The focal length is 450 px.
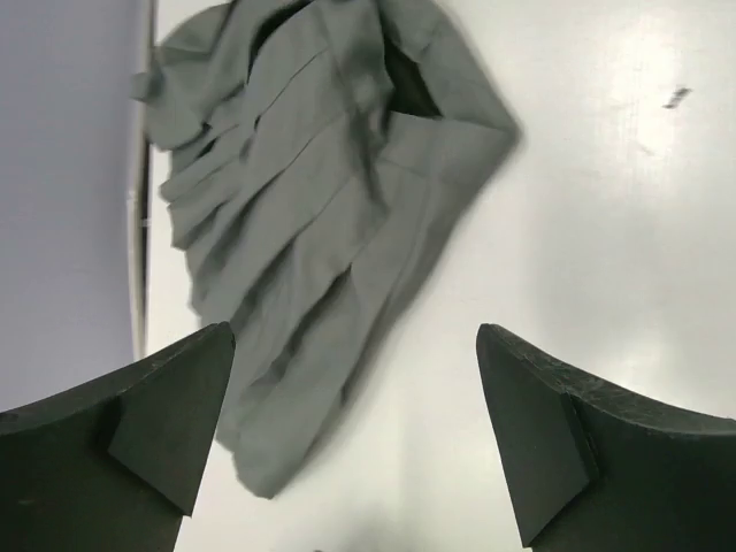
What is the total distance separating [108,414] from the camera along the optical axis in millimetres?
81

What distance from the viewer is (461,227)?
308 mm

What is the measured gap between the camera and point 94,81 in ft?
2.076

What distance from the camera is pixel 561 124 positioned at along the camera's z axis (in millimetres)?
266

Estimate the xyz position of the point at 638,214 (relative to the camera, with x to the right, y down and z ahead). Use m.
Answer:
(0.143, -0.036, 0.239)

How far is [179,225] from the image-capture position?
0.512 meters

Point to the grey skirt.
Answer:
[311,194]

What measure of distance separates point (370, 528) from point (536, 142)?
30.7 cm

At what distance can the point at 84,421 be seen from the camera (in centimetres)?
7.5

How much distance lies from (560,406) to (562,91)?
241 mm

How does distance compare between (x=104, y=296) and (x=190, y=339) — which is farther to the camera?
(x=104, y=296)

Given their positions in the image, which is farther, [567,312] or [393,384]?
[393,384]

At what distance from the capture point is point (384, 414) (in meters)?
0.345

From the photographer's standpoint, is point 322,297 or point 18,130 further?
point 18,130

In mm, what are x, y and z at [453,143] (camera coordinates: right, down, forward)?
(57, -96, 308)

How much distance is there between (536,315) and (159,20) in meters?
0.668

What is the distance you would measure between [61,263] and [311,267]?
1.419ft

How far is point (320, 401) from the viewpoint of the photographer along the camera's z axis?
0.372 metres
